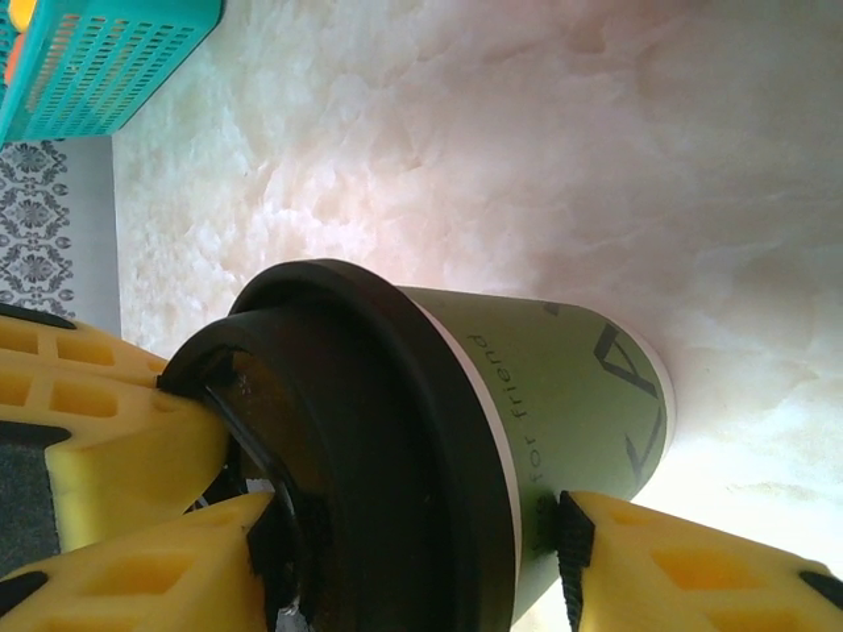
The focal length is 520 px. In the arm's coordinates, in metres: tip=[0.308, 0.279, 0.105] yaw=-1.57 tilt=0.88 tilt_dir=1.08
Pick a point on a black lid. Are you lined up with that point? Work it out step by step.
Black lid: at (337, 387)
Spot straight below the gripper: (425, 517)
Gap right in the image ≈ 0.002 m
Gap up in the image ≈ 0.027 m
Image right, in the arm's axes = (cos(yaw), sin(yaw)) = (cos(-1.57), sin(-1.57)) = (0.001, -1.000)
Image up, in the arm's axes = (-sin(yaw), cos(yaw)) = (1.000, 0.001)
Move = gap right * image right + gap up * image up = 0.002 * (0.001, -1.000) + 0.027 * (1.000, 0.001) = (0.027, -0.002) m
New position = tip + move = (0.308, 0.279) + (0.027, -0.002) = (0.335, 0.277) m
Distance to move = sqrt(0.027^2 + (-0.002)^2) = 0.027 m
Lined up (within 0.02 m)? 0.027 >= 0.02, so no
